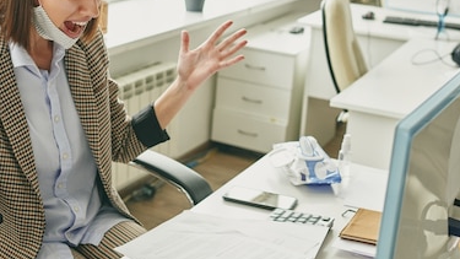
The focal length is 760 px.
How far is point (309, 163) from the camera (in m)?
1.86
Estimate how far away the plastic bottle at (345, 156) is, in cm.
196.7
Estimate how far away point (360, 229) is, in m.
1.60
